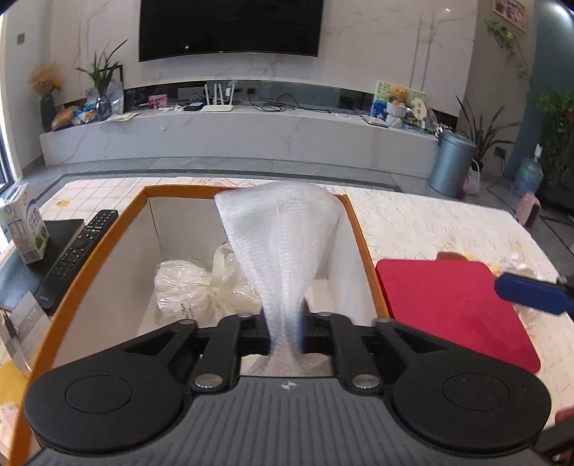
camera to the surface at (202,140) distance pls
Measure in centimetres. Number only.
152.8
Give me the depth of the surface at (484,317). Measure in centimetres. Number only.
14.6
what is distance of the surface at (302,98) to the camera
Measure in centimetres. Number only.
160.0
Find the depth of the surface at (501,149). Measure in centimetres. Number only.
171.0
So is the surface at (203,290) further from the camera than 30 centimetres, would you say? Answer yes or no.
no
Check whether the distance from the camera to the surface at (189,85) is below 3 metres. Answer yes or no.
yes
